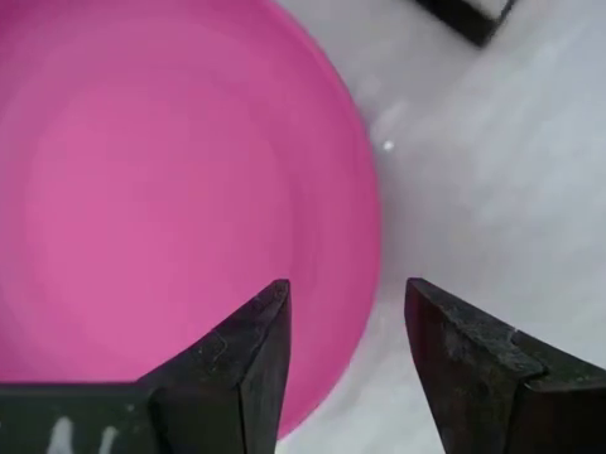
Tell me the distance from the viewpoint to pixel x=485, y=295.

roughly 6.3 in

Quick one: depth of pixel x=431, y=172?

roughly 6.3 in

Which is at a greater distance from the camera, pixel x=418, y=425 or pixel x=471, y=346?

pixel x=418, y=425

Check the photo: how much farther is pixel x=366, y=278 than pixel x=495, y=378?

roughly 3.5 in

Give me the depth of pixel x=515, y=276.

roughly 6.1 in

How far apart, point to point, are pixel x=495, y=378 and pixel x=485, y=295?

roughly 4.2 in

